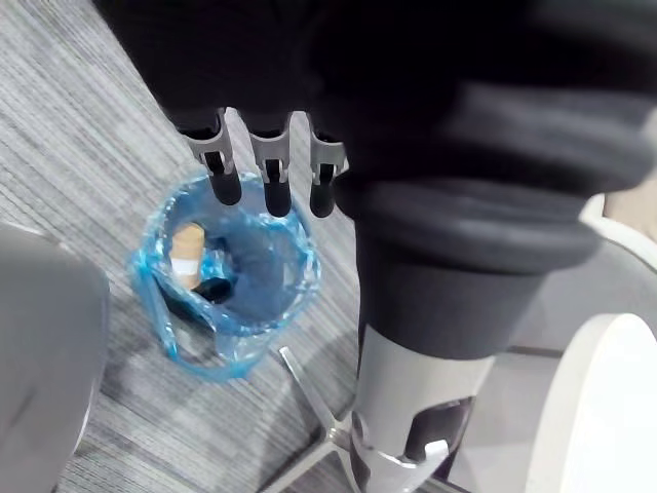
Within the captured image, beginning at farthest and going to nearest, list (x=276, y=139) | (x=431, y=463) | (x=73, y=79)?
(x=73, y=79)
(x=276, y=139)
(x=431, y=463)

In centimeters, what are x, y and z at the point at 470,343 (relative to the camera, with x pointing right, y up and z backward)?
(3.2, -2.1, -7.4)

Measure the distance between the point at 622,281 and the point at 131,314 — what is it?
862 mm

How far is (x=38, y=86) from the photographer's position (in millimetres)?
480

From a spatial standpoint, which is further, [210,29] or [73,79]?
[73,79]

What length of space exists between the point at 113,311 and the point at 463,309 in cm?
61.2

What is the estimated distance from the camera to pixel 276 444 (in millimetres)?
673

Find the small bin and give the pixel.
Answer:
(237,350)

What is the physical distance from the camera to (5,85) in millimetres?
457

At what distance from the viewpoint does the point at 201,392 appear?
1.945 feet

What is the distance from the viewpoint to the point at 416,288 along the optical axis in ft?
0.226

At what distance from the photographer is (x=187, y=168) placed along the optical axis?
60.4cm

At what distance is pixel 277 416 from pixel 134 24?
0.737 m

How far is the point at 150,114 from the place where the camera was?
56.4 cm

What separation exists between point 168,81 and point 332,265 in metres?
0.720

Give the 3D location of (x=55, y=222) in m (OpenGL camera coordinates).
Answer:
(-0.434, 0.053, -0.481)

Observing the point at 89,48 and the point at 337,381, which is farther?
the point at 337,381

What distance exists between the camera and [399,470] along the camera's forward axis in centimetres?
10.7
